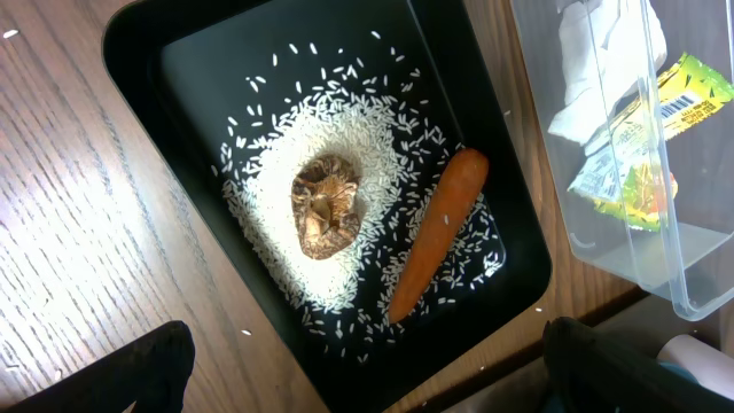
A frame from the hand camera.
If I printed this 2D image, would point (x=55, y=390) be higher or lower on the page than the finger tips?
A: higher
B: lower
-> B: lower
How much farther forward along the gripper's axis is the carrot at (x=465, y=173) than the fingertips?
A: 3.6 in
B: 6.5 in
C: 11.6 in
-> B: 6.5 in
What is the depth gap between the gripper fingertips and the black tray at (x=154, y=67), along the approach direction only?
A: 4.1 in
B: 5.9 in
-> B: 5.9 in
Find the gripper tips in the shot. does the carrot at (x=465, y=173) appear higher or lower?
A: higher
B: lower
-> A: higher
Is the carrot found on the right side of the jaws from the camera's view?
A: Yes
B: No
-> A: Yes
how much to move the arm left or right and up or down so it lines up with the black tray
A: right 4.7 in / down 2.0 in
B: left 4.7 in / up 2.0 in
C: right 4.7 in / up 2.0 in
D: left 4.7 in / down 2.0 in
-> B: left 4.7 in / up 2.0 in
